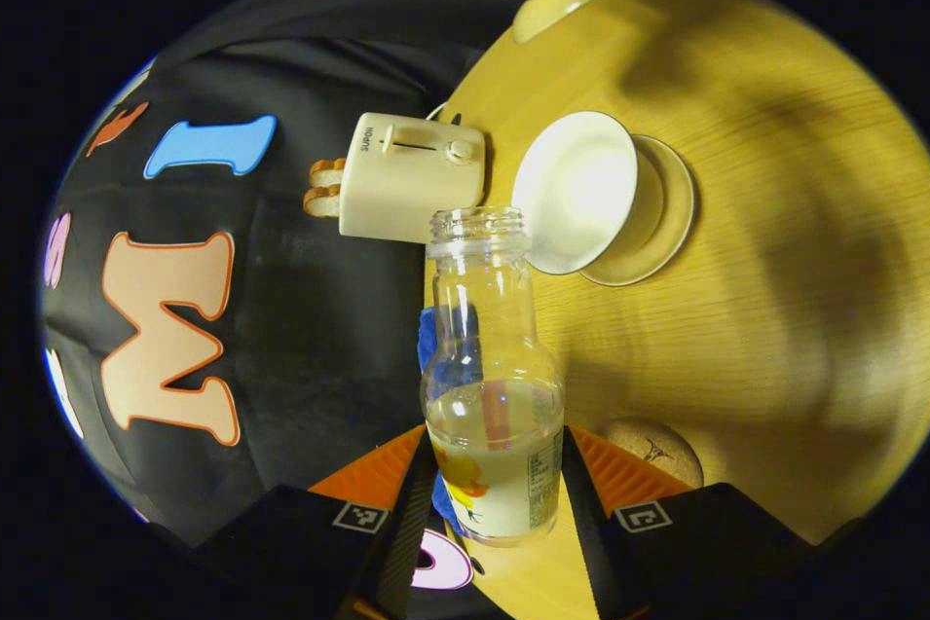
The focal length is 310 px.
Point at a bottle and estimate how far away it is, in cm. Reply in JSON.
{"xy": [494, 388], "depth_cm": 9.6}
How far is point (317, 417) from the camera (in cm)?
38.6
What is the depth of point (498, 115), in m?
0.32
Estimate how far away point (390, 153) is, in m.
0.26
